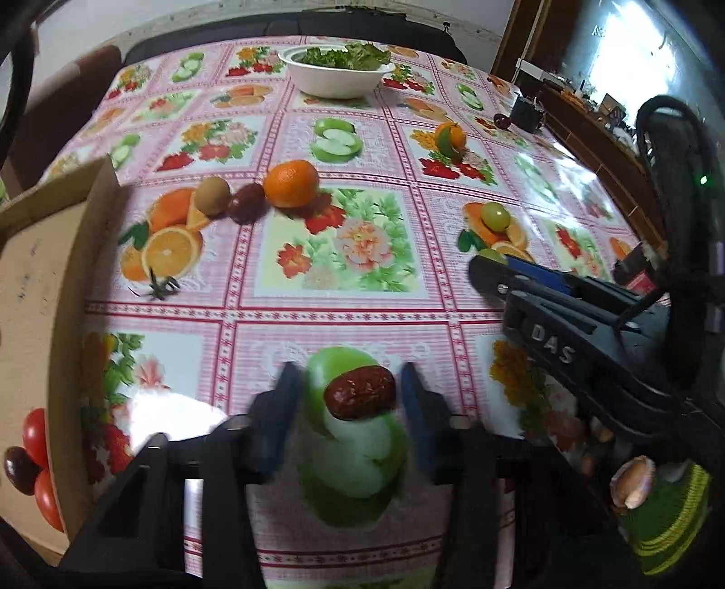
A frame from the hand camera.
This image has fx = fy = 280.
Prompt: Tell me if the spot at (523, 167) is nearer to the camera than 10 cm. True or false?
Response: false

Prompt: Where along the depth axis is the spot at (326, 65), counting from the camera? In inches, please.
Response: Somewhere near 9.6 in.

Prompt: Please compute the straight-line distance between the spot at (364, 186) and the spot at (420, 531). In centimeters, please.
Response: I'd say 22.2 cm.

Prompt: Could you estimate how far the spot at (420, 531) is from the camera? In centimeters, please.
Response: 9.1 cm.

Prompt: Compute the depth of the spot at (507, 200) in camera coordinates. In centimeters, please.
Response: It's about 22.7 cm away.

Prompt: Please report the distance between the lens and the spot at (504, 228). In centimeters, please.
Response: Estimated at 19.0 cm.

